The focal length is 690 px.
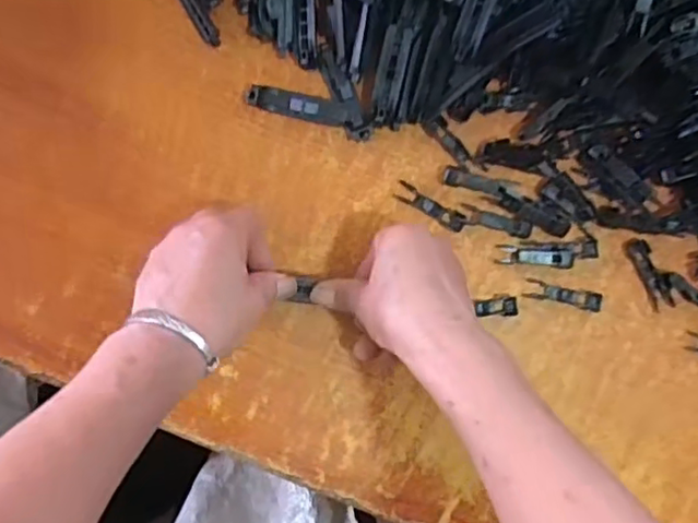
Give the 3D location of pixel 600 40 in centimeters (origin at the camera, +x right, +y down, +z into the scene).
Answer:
(16.8, -14.8, 46.4)

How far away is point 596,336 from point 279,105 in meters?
0.285

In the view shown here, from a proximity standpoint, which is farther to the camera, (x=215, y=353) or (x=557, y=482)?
(x=215, y=353)

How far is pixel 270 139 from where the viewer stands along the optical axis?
497mm

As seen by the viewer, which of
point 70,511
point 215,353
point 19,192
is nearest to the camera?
point 70,511

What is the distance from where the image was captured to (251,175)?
49.4 centimetres

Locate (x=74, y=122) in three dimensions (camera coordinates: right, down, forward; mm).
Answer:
(-195, -99, 481)

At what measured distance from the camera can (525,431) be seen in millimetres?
345

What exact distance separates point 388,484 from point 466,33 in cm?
31.8

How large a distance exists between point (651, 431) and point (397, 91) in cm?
30.8

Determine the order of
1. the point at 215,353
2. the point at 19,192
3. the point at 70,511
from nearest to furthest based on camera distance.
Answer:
1. the point at 70,511
2. the point at 215,353
3. the point at 19,192

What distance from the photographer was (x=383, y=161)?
1.646 ft

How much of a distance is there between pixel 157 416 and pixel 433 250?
18.7cm

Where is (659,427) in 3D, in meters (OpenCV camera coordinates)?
(0.225, 0.120, 0.515)

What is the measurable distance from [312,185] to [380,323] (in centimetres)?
13.5

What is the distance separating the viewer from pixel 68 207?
481 mm

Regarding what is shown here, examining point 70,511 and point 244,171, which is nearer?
point 70,511

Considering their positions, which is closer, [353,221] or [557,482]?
[557,482]

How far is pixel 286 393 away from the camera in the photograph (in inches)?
19.44

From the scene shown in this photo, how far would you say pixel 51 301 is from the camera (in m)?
0.481

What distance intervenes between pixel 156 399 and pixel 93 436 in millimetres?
38

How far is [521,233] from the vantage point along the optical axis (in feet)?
1.644

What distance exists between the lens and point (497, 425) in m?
0.350
